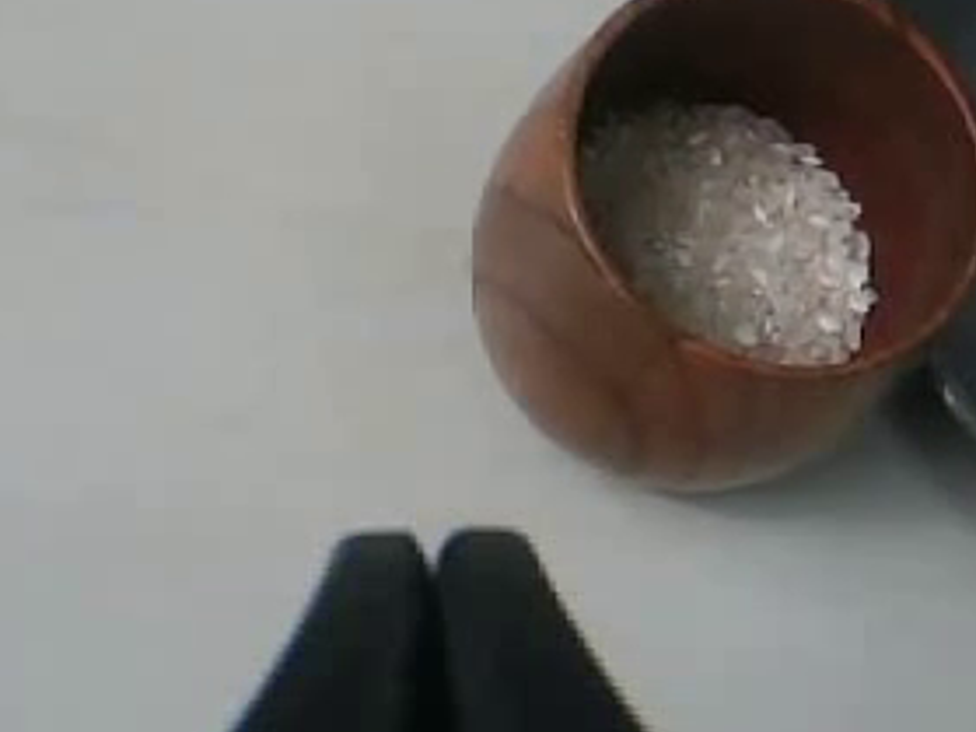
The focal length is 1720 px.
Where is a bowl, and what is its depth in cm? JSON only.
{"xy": [652, 404], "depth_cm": 25.6}
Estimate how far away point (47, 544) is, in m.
0.29
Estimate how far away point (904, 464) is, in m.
0.32
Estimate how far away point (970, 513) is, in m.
0.32
